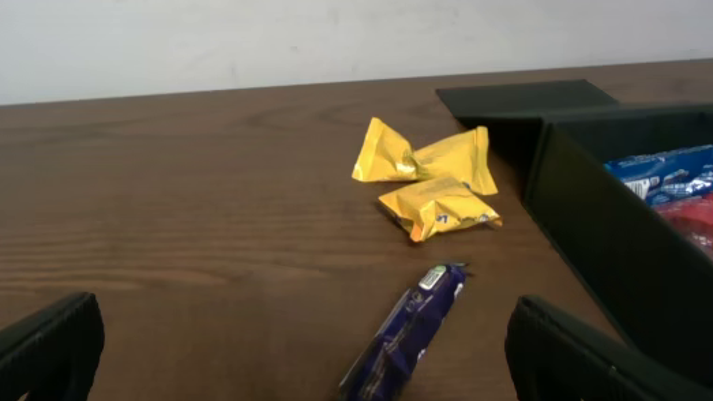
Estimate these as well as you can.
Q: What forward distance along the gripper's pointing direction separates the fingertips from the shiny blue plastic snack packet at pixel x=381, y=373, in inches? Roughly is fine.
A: Close to 3 inches.
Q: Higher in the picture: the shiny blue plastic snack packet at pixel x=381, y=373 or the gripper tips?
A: The gripper tips are higher in the picture.
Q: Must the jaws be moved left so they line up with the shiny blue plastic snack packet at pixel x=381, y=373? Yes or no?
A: no
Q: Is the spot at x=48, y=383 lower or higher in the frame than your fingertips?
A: In the frame, the spot at x=48, y=383 appears lower than the fingertips.
